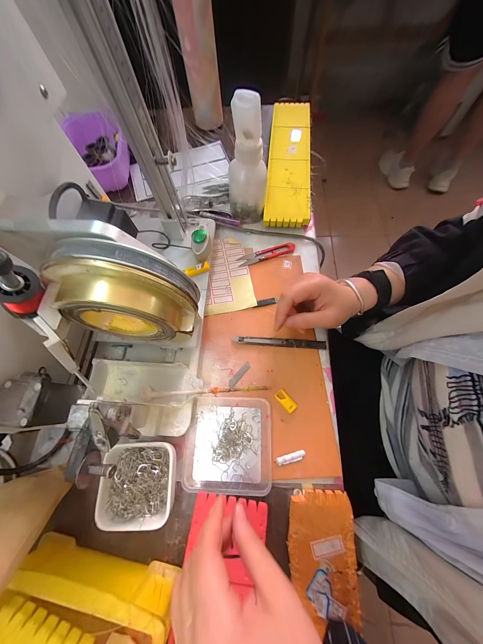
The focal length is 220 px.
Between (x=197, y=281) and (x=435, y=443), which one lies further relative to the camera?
(x=197, y=281)

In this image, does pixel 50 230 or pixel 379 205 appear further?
pixel 379 205

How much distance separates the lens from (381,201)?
4.027 ft

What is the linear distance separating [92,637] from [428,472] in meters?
0.359

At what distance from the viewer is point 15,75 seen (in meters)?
0.220

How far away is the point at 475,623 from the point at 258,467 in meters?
0.200

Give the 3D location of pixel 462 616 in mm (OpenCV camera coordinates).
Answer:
(185, 247, 184)

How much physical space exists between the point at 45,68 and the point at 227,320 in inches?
13.06

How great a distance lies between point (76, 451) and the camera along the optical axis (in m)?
0.167

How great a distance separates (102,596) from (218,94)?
0.748 m

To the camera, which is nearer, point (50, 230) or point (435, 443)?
point (50, 230)

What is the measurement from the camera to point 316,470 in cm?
26.6

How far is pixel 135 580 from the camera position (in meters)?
0.220

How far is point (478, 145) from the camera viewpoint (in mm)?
1164

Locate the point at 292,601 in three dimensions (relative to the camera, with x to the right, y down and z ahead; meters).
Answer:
(0.035, 0.192, 0.151)

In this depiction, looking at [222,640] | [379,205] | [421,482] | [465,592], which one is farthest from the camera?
[379,205]

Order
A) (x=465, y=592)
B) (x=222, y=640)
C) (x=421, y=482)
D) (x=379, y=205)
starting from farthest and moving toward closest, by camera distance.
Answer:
(x=379, y=205) → (x=421, y=482) → (x=465, y=592) → (x=222, y=640)

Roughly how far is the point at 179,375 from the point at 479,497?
30.4cm

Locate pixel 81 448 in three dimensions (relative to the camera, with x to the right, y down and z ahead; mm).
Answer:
(-123, 96, 168)

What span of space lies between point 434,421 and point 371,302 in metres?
0.151

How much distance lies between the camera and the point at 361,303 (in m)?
0.301

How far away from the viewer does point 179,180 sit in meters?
0.434

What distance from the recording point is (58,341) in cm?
15.8
